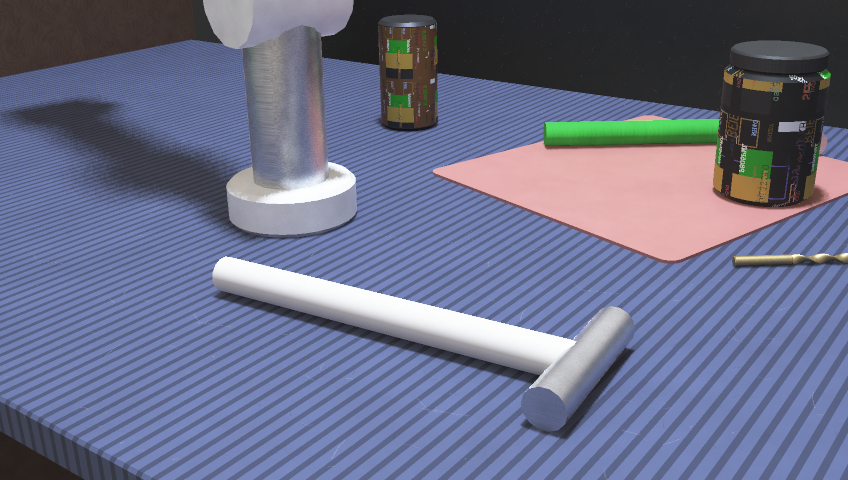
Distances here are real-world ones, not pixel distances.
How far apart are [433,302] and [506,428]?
162 mm

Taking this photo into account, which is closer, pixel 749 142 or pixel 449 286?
pixel 449 286

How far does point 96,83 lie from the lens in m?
1.330

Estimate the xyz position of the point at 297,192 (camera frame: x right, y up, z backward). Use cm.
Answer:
(-10.4, 3.9, -77.0)

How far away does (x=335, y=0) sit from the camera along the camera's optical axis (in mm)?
737

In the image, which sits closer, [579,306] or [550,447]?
[550,447]

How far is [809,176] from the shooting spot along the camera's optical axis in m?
0.804

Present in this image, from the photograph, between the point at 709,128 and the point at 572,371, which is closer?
the point at 572,371

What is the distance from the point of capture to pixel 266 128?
76.0 cm

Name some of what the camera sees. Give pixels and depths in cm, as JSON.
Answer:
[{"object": "can", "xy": [408, 72], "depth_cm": 103.8}, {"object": "hammer", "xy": [452, 333], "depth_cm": 57.2}]

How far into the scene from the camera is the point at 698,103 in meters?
1.321

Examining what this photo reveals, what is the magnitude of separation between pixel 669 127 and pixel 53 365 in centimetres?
65.6

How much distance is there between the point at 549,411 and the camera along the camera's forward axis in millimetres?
500

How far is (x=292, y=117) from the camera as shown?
0.755 m

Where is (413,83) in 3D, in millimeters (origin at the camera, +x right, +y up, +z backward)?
(-12, 174, -1043)

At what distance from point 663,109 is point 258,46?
22.98 inches

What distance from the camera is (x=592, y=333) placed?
0.552 meters

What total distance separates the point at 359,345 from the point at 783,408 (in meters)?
0.255
